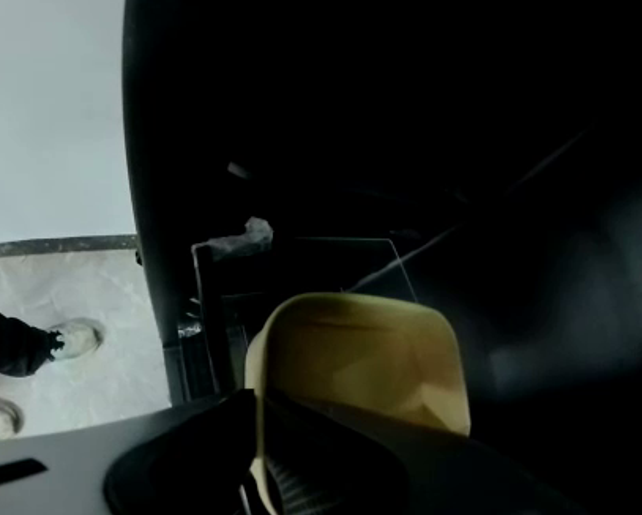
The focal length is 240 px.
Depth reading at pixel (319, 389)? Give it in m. Approx. 0.144m.
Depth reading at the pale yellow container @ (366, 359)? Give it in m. Approx. 0.159m.
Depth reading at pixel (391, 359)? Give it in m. Approx. 0.166m.
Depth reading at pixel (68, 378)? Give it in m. Approx. 0.371m.
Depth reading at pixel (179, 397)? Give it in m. Approx. 0.497m.
